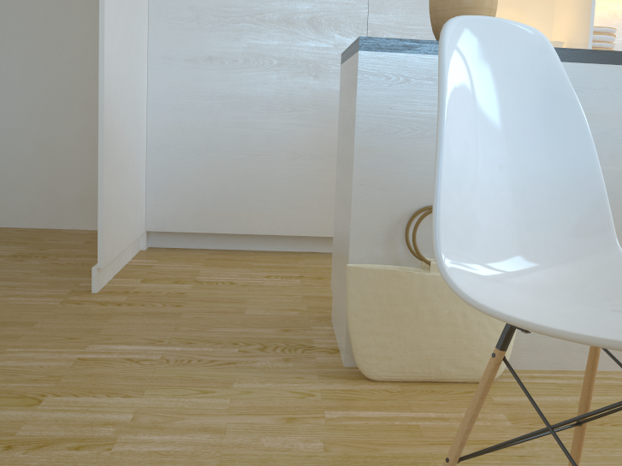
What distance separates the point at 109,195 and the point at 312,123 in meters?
1.24

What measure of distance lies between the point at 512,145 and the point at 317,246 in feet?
9.40

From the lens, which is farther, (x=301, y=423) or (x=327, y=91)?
(x=327, y=91)

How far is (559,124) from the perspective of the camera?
1.29 metres

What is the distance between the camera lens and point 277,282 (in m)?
3.31

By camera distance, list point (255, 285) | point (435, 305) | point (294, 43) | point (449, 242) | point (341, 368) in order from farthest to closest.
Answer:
point (294, 43), point (255, 285), point (341, 368), point (435, 305), point (449, 242)

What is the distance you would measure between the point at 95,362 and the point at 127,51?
63.2 inches

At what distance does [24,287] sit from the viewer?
3.06 metres

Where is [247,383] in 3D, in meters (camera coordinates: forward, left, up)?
(2.06, 0.17, -0.41)

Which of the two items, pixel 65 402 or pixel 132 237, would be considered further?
pixel 132 237

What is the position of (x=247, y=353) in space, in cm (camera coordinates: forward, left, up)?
(232, 19, -37)

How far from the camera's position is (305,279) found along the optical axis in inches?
134

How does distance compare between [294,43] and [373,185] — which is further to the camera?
[294,43]

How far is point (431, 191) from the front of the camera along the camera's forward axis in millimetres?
2158

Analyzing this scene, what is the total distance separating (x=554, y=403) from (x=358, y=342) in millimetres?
545

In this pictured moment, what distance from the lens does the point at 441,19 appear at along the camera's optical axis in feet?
7.19

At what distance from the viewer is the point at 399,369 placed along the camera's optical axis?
2.09 meters

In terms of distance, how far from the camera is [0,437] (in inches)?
66.5

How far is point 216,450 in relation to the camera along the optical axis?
1655 millimetres

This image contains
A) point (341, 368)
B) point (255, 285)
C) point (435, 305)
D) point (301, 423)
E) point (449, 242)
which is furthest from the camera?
point (255, 285)

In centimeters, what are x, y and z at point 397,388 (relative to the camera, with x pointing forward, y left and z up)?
(206, -24, -42)

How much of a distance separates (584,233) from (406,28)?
2761 mm

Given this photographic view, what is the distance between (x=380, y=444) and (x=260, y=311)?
1.18 meters
